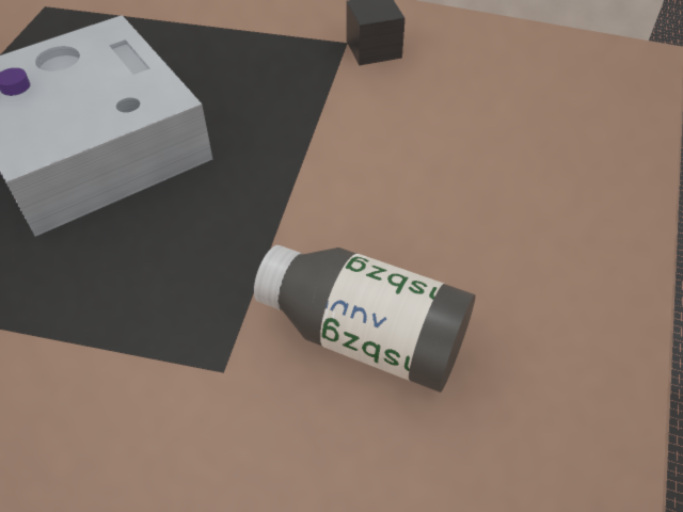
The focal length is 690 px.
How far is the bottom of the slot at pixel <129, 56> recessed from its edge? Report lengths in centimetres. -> Approximately 0.3 cm.
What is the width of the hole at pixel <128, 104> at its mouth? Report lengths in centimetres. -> Approximately 1.4 cm.
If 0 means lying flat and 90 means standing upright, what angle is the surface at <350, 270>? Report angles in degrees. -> Approximately 4 degrees.
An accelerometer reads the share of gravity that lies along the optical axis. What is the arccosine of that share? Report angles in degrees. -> Approximately 40 degrees.
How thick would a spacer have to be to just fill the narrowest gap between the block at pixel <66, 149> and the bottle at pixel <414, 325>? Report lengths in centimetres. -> Approximately 10.9 cm.
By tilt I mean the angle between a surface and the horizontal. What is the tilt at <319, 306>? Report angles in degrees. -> Approximately 48 degrees.
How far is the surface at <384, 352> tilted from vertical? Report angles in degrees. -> Approximately 17 degrees.
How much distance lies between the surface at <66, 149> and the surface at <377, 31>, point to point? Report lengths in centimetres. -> Approximately 22.6 cm.
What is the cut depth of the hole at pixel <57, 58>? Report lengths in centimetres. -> Approximately 0.7 cm.
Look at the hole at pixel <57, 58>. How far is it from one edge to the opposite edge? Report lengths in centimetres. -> Approximately 2.7 cm.
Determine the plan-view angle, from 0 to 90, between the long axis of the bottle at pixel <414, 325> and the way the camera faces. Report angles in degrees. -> Approximately 65 degrees.
